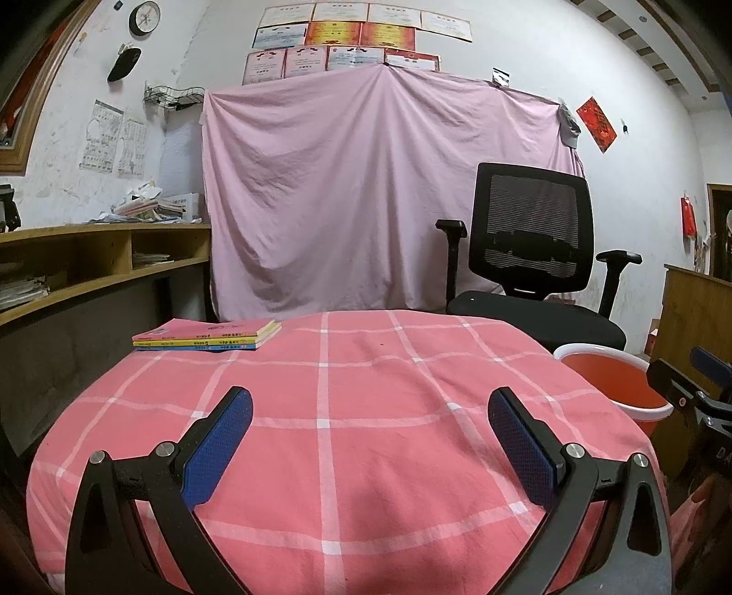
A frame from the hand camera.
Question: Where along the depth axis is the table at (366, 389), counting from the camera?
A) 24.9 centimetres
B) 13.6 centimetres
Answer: A

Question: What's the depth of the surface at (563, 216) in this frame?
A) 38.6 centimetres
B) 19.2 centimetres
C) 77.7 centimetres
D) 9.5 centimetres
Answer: C

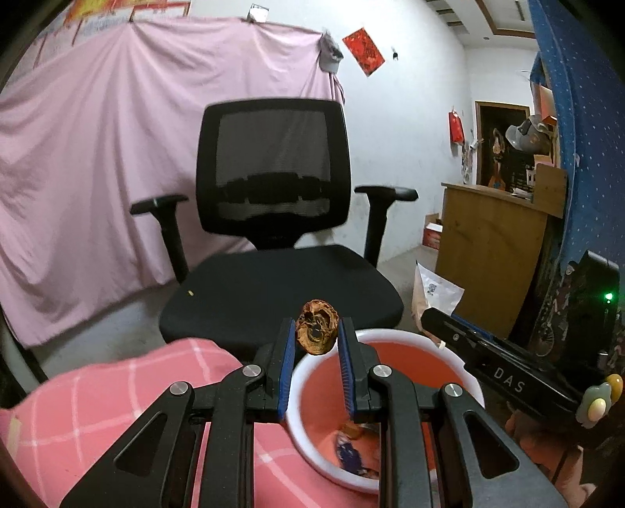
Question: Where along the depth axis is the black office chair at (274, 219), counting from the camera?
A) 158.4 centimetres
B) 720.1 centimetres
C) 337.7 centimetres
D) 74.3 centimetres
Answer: D

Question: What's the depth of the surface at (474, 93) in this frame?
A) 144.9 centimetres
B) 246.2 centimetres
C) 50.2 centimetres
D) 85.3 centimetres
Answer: B

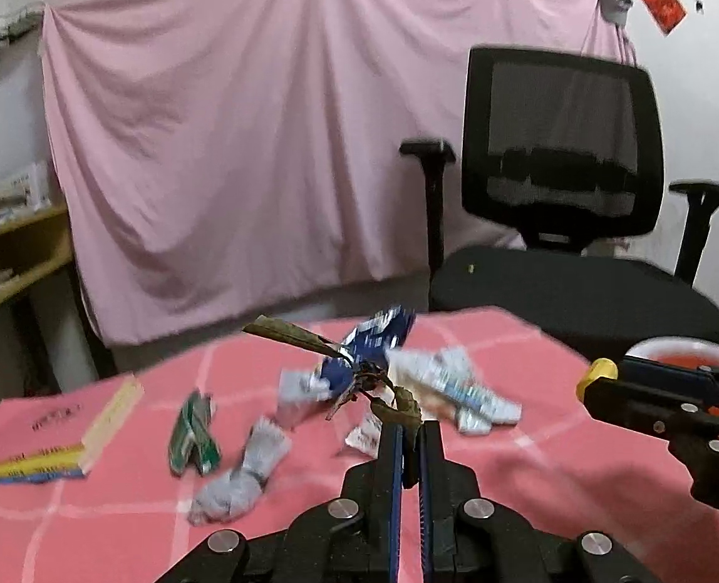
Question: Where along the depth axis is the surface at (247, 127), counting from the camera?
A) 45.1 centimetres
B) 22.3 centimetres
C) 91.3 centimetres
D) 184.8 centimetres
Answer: C

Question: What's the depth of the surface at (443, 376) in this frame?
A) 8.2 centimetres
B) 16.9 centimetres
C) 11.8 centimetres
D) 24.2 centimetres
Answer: D

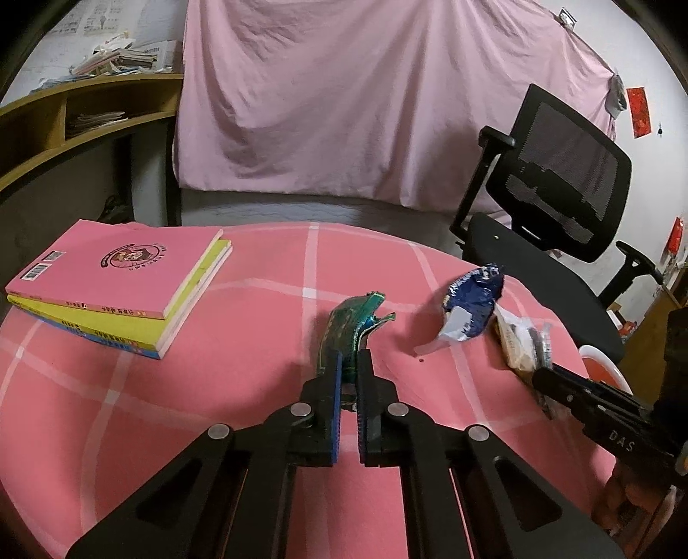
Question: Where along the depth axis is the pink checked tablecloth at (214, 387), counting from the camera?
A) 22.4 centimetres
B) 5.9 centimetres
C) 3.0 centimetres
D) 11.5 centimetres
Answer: D

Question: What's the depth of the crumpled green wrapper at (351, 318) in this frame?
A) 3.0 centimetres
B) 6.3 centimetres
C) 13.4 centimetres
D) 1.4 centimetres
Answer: C

